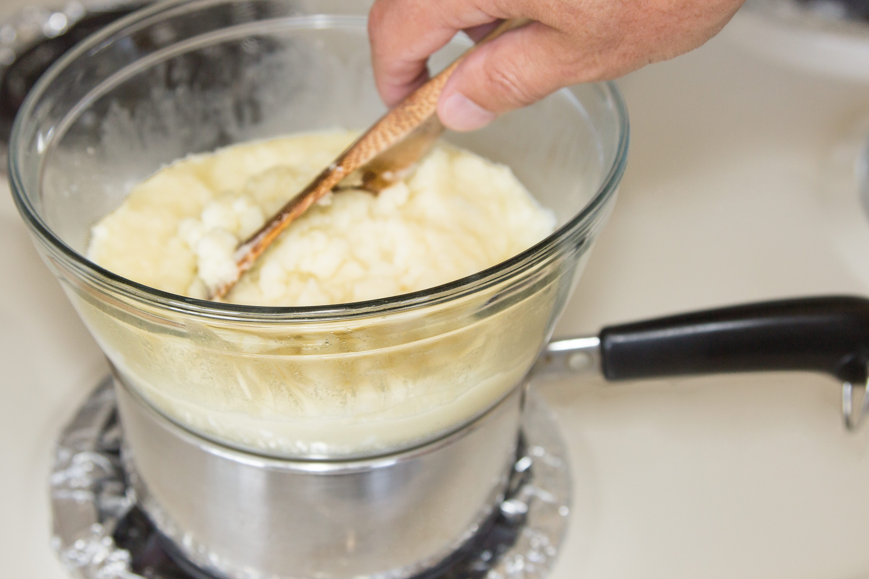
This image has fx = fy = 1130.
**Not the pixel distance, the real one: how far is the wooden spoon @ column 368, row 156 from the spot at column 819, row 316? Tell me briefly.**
Roughly 19.6 cm.

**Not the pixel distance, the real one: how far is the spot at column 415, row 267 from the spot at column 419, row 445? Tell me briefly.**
Roughly 6.8 cm.

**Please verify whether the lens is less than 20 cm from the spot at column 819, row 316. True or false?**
false

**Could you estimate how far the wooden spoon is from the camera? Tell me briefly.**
44.6 cm.

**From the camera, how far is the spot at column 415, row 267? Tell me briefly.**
Its depth is about 43.8 cm.

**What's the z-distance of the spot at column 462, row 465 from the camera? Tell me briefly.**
I'd estimate 45.6 cm.

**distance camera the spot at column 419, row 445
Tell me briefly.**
43.2 cm from the camera.

